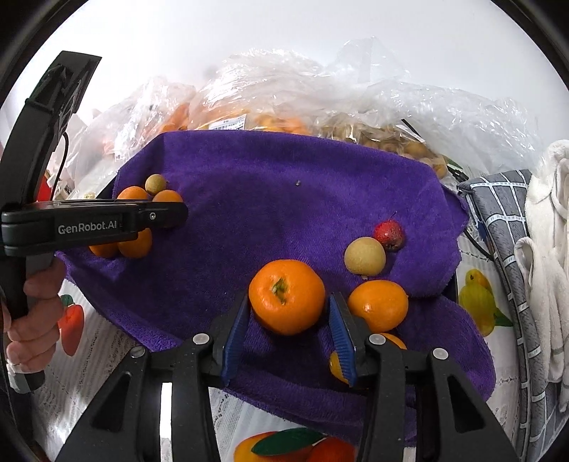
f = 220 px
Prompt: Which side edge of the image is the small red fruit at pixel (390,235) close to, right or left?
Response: right

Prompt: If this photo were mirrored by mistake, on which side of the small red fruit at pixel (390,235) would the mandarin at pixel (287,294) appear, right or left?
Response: right

